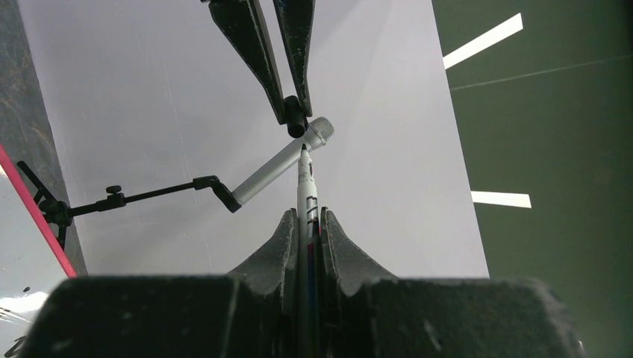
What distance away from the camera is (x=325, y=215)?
0.423ft

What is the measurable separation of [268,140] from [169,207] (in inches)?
10.53

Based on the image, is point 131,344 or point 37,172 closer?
point 131,344

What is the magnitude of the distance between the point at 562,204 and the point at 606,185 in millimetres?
187

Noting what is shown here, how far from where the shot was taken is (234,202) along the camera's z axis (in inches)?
21.84

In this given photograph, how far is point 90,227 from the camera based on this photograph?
679 mm

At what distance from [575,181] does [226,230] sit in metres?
1.13

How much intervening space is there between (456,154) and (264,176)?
552 millimetres

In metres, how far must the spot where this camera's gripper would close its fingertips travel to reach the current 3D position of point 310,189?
0.01

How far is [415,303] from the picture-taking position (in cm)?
3.2

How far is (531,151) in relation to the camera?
40.76 inches

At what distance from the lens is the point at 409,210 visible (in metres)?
0.83

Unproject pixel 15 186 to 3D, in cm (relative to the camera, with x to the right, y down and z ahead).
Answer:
(-21.0, 0.5, 22.5)

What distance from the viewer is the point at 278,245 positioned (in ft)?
0.32

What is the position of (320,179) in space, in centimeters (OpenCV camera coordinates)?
(1.4, -0.2, 77.8)

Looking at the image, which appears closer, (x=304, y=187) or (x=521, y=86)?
(x=304, y=187)

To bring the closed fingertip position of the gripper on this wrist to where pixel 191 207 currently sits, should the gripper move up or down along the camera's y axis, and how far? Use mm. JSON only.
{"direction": "down", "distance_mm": 45}

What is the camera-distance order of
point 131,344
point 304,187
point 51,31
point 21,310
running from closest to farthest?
point 131,344 → point 304,187 → point 21,310 → point 51,31

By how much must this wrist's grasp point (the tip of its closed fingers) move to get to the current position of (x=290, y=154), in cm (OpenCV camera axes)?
(-4.2, -6.1, 41.8)

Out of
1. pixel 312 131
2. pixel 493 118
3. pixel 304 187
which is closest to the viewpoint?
pixel 304 187

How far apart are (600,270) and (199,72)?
4.638 feet

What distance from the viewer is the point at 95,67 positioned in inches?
27.06

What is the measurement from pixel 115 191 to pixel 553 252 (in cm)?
126.2

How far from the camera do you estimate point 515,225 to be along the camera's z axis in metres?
1.03

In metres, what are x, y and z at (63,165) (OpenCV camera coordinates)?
(-0.515, -0.029, 0.654)

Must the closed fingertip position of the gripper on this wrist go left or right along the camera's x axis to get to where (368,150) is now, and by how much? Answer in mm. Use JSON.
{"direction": "right", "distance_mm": 135}

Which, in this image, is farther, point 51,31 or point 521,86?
point 521,86
